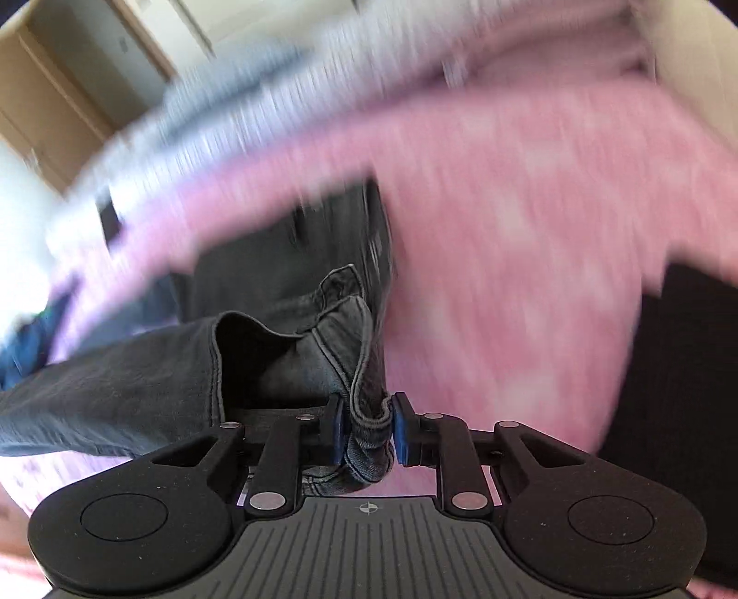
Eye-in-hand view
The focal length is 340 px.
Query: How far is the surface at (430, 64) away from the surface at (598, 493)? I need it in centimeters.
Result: 64.5 centimeters
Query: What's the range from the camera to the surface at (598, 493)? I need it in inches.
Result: 1.9 inches
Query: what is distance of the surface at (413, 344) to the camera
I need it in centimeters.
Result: 32.3 centimeters
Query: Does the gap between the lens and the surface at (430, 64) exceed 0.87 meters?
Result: no
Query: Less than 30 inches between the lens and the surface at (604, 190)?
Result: yes
